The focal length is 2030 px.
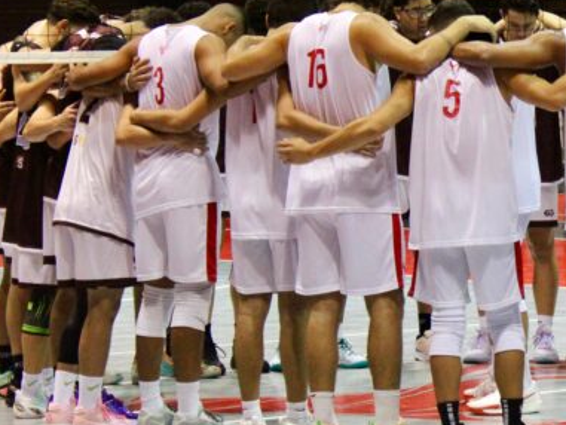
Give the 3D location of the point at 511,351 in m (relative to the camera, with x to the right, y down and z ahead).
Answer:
(0.93, 0.57, 8.26)

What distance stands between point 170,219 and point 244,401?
2.86ft

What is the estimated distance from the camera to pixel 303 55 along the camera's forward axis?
8.51 metres

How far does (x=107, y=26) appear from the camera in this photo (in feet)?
33.2

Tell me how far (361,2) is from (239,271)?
4.24ft

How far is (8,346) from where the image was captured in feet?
34.6

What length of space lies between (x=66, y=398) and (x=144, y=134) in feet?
4.37

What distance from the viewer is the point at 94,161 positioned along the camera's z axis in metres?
9.30

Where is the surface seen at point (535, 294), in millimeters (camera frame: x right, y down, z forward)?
(1394, 457, 11157)

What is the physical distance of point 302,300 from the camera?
8.82 metres

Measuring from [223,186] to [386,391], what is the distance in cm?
238

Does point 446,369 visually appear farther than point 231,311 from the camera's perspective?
No

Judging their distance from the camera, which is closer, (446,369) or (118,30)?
(446,369)

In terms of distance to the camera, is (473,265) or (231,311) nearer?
(473,265)

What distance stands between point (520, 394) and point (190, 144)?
1.89 metres

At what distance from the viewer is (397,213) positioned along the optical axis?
8515mm

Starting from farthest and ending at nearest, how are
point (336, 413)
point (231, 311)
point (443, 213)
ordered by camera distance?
point (231, 311)
point (336, 413)
point (443, 213)

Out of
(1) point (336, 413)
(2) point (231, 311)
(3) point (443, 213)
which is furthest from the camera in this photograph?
(2) point (231, 311)

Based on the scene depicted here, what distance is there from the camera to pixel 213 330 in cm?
1316

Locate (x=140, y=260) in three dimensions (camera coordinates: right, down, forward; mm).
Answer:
(-633, 215, 9133)

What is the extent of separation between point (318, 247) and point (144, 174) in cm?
101

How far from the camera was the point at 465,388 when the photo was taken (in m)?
10.6

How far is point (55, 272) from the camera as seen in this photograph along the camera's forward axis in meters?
9.52
